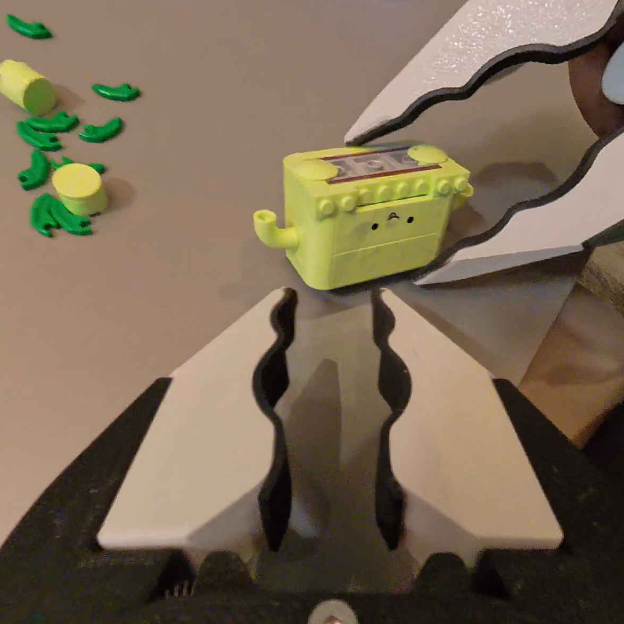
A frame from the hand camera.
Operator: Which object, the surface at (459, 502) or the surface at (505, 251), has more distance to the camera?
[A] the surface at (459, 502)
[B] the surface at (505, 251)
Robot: B
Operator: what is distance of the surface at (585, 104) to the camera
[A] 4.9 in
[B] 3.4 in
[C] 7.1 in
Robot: C
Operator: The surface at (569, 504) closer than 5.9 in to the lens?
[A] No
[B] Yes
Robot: B
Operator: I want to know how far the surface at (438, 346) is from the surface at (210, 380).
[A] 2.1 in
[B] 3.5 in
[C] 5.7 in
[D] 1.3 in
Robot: A
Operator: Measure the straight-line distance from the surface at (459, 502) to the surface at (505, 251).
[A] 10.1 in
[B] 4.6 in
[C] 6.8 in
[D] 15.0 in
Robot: B
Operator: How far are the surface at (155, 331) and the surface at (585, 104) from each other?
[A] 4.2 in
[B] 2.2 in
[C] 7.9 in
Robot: C
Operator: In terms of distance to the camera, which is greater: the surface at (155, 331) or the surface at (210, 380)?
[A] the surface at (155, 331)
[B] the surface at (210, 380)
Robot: A
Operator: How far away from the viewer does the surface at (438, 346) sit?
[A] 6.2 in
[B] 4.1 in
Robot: B
